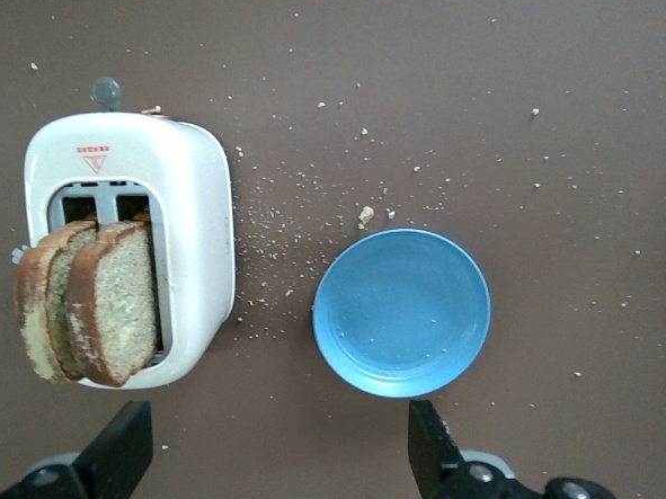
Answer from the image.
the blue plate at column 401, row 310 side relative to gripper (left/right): right
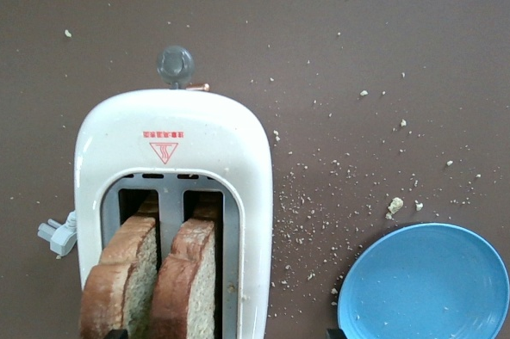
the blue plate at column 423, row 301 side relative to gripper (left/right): right
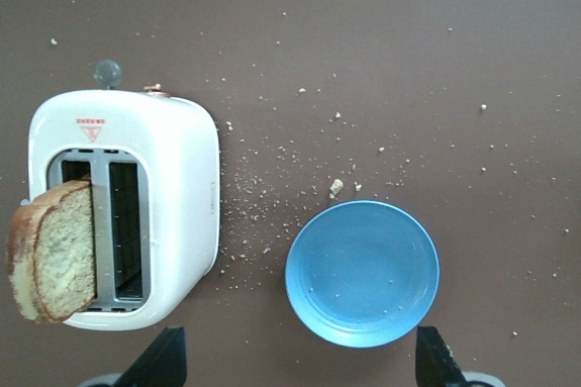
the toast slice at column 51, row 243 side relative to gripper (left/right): left
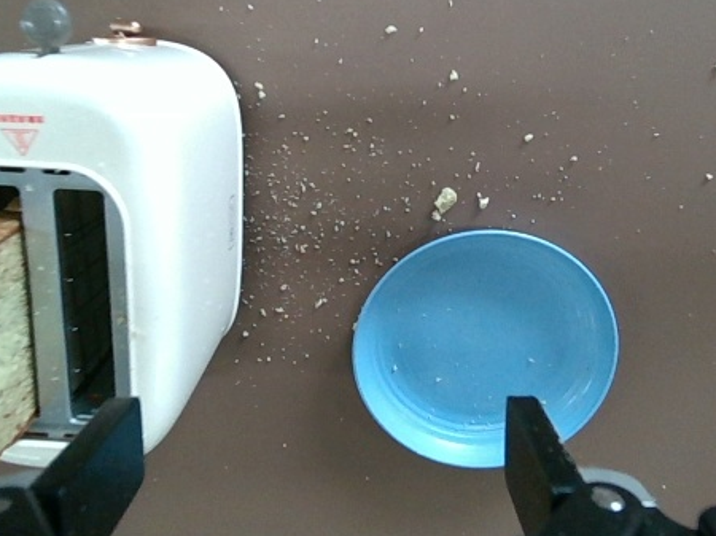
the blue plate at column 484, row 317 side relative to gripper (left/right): right
